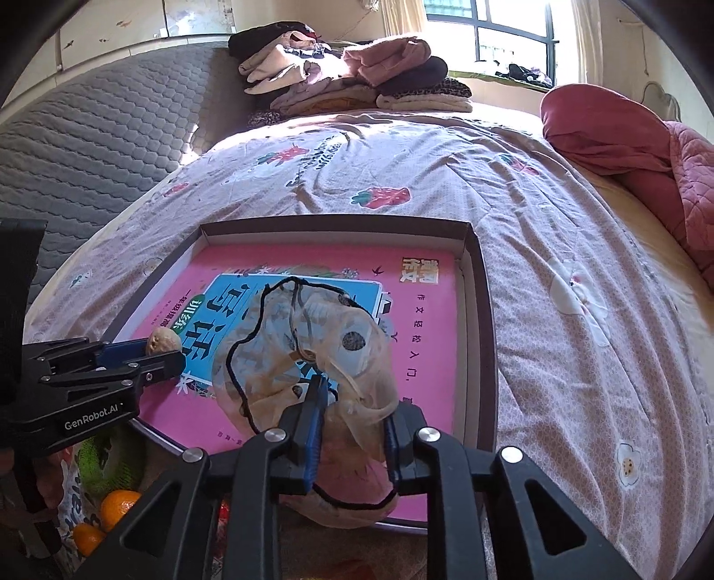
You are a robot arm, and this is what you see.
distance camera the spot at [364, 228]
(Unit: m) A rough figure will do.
0.24

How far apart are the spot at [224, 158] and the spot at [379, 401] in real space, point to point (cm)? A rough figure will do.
71

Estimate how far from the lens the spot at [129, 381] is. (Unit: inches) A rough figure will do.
4

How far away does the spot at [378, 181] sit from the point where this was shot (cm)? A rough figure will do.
35

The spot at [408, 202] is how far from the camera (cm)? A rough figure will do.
30

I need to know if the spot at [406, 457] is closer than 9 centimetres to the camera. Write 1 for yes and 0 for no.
1

